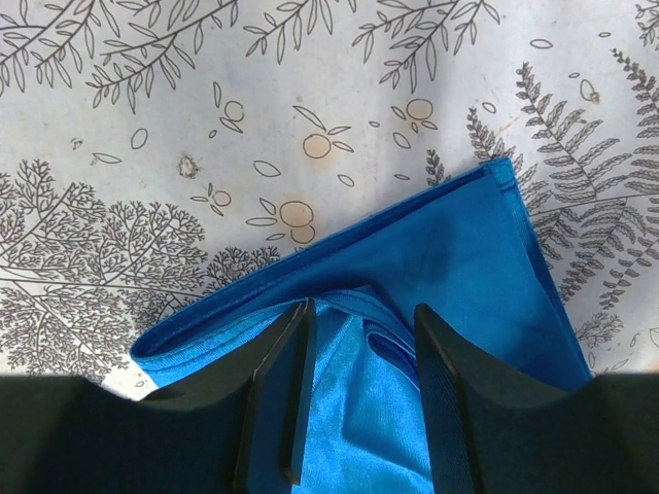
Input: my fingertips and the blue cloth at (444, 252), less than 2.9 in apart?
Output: Yes.
